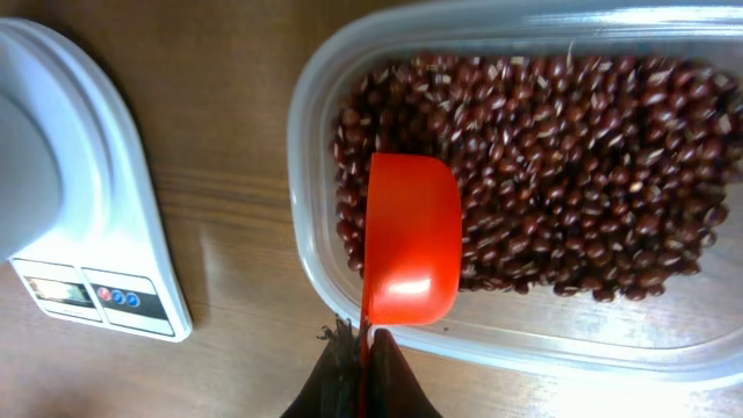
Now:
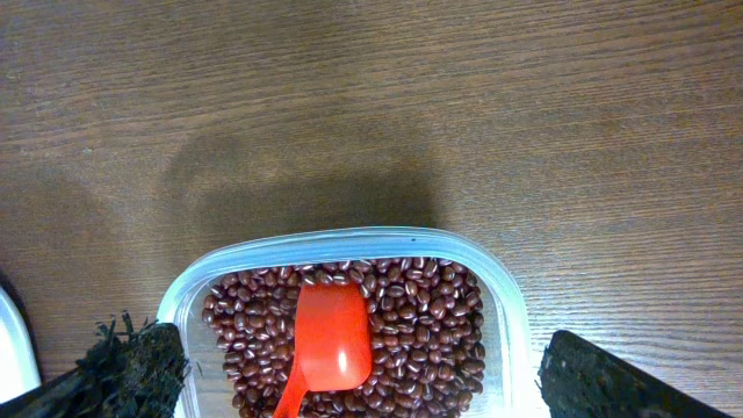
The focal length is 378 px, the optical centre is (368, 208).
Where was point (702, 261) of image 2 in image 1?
out of view
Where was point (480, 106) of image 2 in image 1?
out of view
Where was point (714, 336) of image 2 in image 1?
out of view
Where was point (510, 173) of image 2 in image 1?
out of view
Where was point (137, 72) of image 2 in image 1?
out of view
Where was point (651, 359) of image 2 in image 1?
out of view
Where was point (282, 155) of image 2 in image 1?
out of view
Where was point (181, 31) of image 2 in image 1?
out of view
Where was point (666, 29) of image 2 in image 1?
out of view
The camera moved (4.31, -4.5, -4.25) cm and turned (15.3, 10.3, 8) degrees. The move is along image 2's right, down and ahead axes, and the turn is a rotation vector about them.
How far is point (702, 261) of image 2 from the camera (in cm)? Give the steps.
In image 1: out of view, so can't triangulate
Depth by eye ≈ 21.1 cm
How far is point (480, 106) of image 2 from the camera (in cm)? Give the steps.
In image 1: out of view, so can't triangulate
Depth by eye ≈ 21.4 cm
